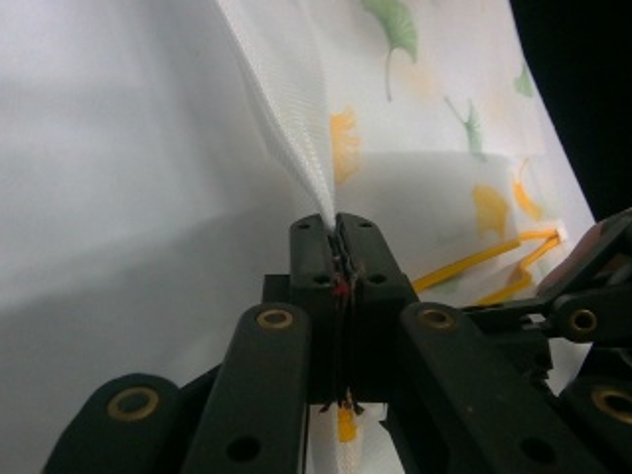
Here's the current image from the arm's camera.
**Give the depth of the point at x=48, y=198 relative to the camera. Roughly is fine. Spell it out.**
one hundred one millimetres

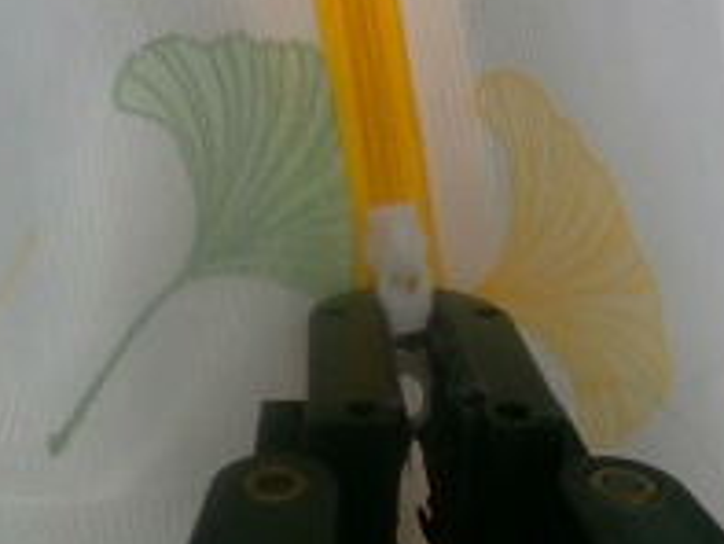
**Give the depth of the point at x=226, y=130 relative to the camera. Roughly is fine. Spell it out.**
one hundred twenty-five millimetres

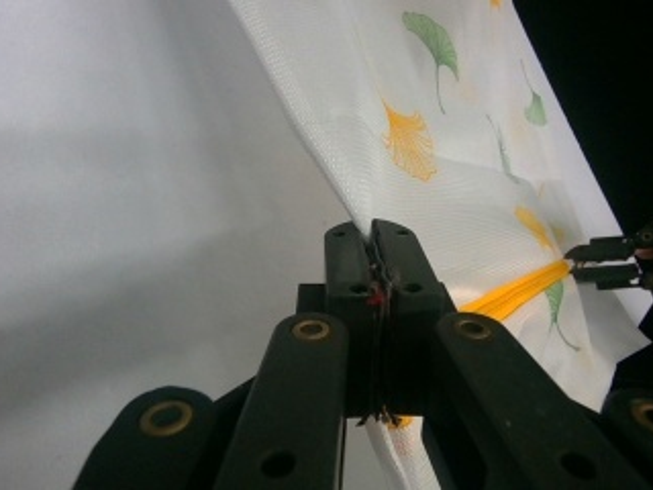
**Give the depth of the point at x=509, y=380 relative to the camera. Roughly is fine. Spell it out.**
sixty-one millimetres

